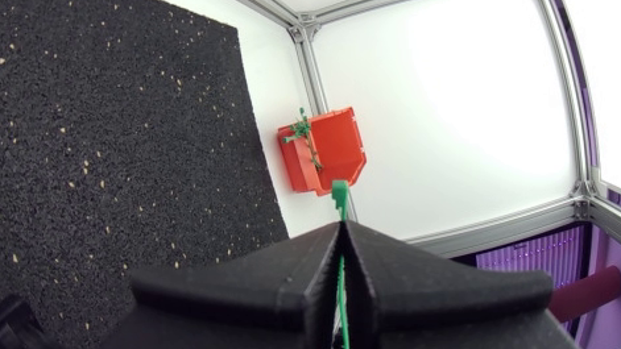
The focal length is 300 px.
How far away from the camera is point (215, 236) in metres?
0.342

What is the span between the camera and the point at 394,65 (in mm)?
762

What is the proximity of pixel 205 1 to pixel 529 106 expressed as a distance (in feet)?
2.750

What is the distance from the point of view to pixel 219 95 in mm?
402

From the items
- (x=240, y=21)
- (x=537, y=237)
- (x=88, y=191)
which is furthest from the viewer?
(x=537, y=237)

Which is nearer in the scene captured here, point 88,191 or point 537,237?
point 88,191

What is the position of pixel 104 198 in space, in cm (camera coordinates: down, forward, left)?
(2.4, 21.2, 17.7)

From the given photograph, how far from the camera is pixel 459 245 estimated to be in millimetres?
777

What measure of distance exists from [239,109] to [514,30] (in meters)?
0.763

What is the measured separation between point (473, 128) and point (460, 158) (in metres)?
0.094

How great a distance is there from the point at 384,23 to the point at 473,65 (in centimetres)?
28.0

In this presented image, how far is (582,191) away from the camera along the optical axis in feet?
2.032

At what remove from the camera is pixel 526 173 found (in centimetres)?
70.5

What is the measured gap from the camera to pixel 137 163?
0.834 feet

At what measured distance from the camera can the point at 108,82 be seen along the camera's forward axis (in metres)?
0.227

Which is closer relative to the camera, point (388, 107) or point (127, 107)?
point (127, 107)

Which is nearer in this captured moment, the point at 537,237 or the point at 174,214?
the point at 174,214

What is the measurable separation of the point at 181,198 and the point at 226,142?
0.123 meters

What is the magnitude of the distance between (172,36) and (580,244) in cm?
334.6

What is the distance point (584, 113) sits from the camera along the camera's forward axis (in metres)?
0.573

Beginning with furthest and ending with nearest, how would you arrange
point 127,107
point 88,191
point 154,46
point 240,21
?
point 240,21 → point 154,46 → point 127,107 → point 88,191

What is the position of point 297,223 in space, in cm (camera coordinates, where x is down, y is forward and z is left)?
(9.7, 58.7, 2.7)

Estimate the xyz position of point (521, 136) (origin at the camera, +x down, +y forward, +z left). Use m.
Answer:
(-0.097, 0.688, -0.593)
